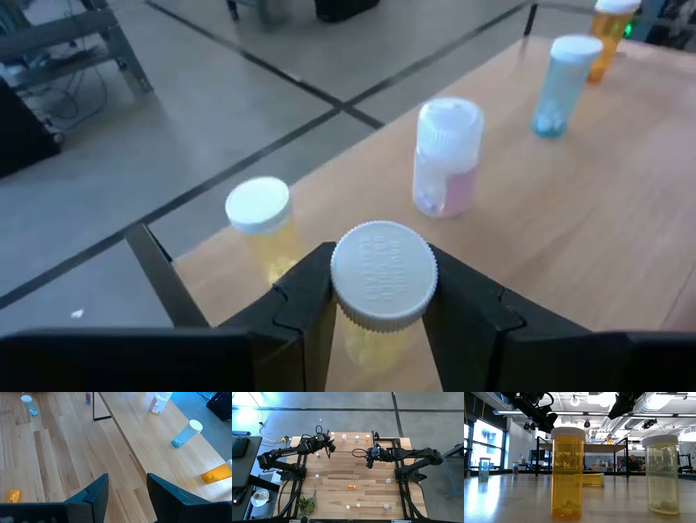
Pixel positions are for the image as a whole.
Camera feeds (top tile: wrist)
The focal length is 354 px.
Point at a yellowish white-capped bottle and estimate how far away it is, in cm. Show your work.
Pixel: (382, 277)
Opposite edges: (339, 303), (436, 284)
Size in the image = sqrt((436 - 339)^2 + (303 - 284)^2) = 99 px
Physical size: about 2.4 cm
Distance from the camera = focal length * physical size / size in the image = 354 * 2.4 / 99 = 8.6 cm
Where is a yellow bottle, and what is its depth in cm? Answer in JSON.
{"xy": [259, 216], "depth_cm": 14.0}
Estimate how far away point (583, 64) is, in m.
0.212
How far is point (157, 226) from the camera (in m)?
1.567
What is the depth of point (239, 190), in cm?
15.1
